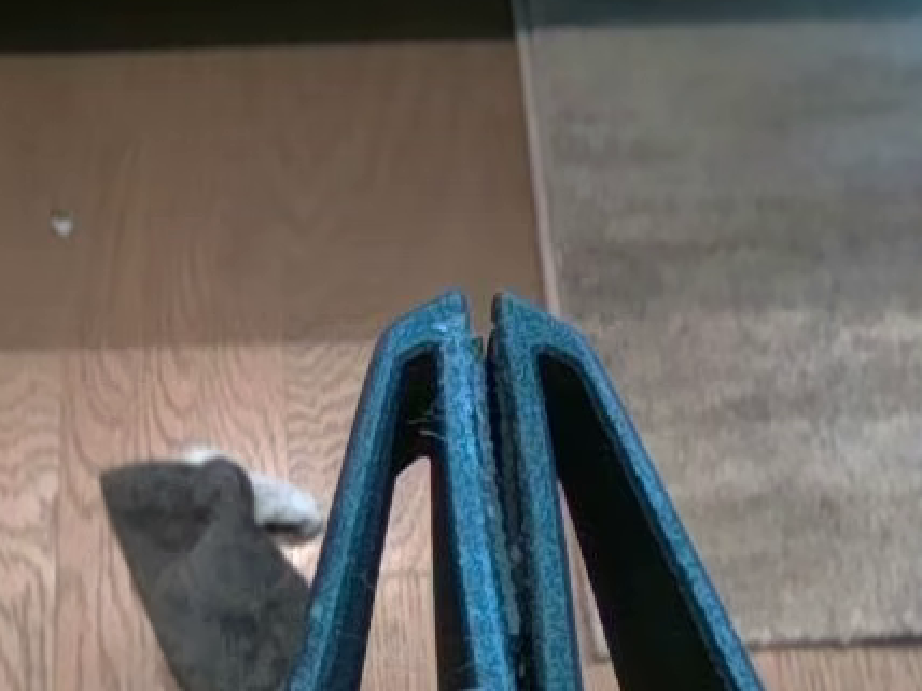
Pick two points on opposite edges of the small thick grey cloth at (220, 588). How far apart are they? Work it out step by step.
Real size ≈ 7.3 cm
Edges: (148, 616), (289, 562)
Apparent size = √((289 − 148)² + (616 − 562)²) = 151 px
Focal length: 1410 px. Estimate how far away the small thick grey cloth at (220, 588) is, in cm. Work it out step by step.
Depth = focal length × real size / apparent size = 1410 × 7.3 / 151 = 68.2 cm
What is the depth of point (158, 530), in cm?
72.5
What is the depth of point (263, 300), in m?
0.819
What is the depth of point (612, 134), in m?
0.860
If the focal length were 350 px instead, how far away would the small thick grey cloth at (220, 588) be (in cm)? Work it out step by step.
Depth = focal length × real size / apparent size = 350 × 7.3 / 151 = 16.9 cm
